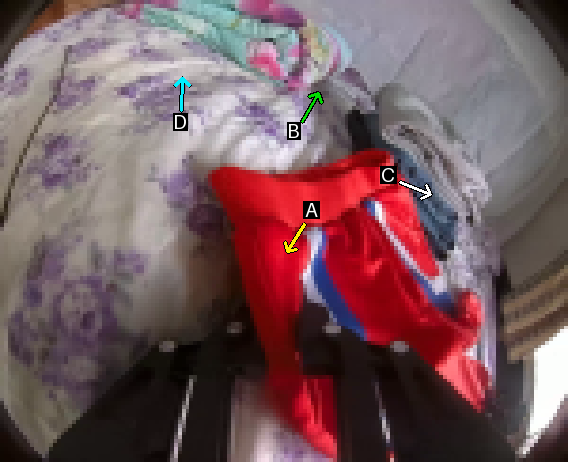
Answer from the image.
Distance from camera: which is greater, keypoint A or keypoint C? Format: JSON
{"result": "keypoint C"}
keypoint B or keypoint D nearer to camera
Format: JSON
{"result": "keypoint D"}
